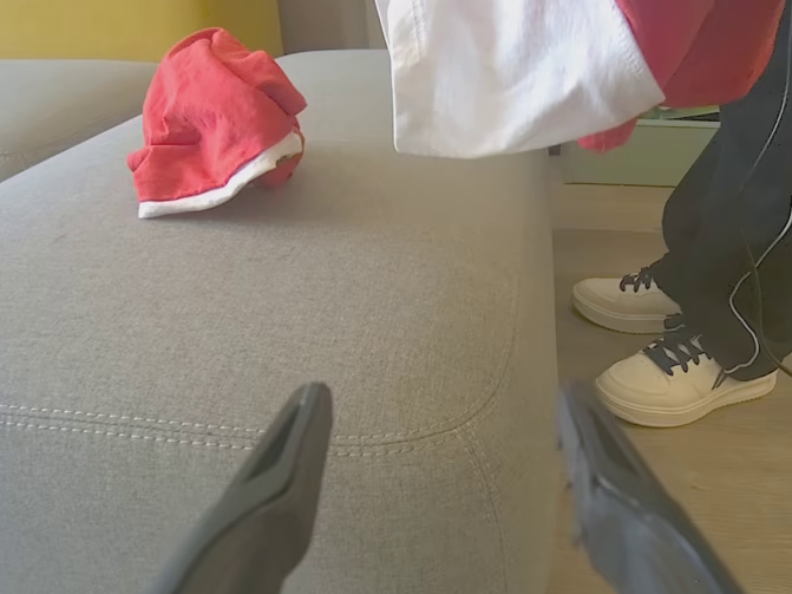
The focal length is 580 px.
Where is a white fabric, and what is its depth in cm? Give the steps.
Position in the image: (518, 67)
Opposite edges: (388, 48), (622, 15)
Size in pixels = √((622 - 388)² + (48 - 15)²) = 236 px
Physical size ≈ 10.1 cm
Distance = focal length × physical size / size in pixels = 580 × 10.1 / 236 = 24.8 cm
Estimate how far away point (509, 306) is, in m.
0.398
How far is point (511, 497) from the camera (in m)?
0.326
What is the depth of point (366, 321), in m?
0.342
